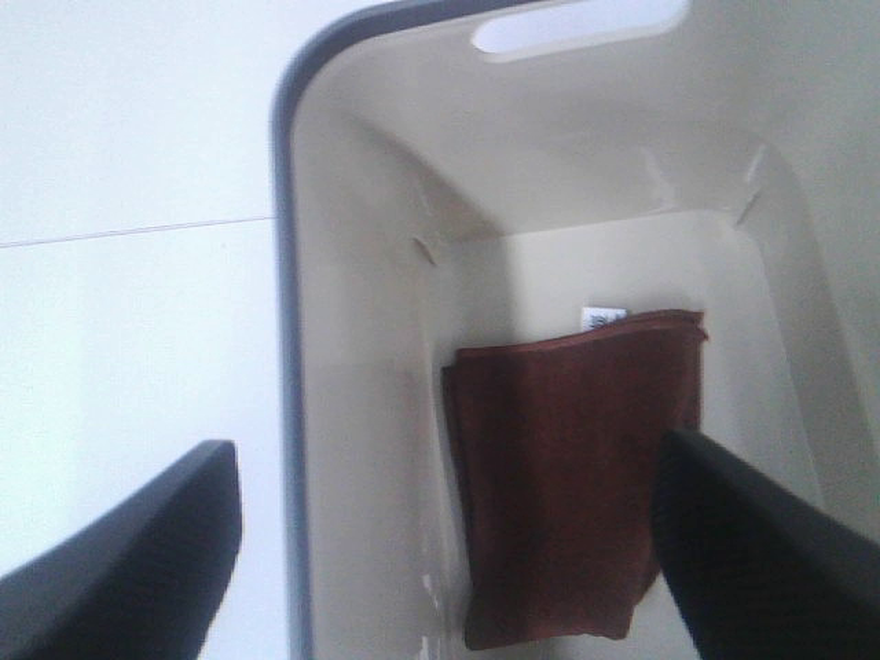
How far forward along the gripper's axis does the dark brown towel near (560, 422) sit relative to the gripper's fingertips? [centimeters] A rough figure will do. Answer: Approx. 25 centimetres.
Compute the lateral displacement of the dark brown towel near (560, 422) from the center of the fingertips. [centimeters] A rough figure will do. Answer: Roughly 8 centimetres to the right for the dark brown towel near (560, 422).
